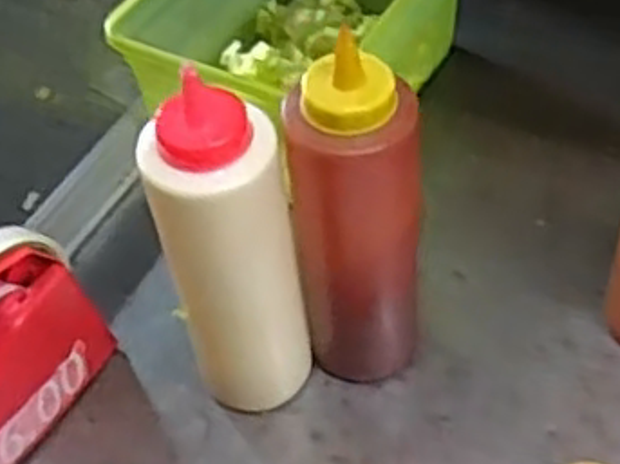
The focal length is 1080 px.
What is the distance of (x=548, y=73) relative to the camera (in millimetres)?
737

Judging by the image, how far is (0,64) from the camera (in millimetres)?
2413

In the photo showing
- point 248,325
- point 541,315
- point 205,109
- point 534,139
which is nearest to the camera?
point 205,109

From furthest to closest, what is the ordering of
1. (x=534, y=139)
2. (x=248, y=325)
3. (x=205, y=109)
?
(x=534, y=139)
(x=248, y=325)
(x=205, y=109)

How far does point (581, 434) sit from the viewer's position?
0.55m

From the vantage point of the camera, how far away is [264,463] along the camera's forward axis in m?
0.56

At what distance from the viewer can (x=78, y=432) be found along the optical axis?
576mm

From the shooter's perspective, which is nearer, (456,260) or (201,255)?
(201,255)

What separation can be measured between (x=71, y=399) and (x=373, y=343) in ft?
0.54

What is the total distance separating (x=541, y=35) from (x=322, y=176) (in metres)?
0.34

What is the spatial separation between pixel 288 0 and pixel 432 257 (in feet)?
0.83

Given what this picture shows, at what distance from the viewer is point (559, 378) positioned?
56.6 centimetres

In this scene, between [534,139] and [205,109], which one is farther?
[534,139]

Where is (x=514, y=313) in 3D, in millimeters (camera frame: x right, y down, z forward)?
(113, 45, 596)

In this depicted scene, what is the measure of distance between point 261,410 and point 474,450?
11.3 cm

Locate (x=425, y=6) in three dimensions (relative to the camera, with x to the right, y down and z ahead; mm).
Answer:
(71, -139, 669)

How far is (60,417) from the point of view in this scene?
578mm

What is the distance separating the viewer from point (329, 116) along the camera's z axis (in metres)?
0.45

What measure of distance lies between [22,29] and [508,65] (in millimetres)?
1849

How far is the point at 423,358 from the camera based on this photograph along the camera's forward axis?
586mm

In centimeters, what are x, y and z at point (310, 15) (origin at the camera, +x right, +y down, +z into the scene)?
(0.0, -15.3, 77.0)

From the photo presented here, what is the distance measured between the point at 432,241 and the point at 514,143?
10.3 centimetres
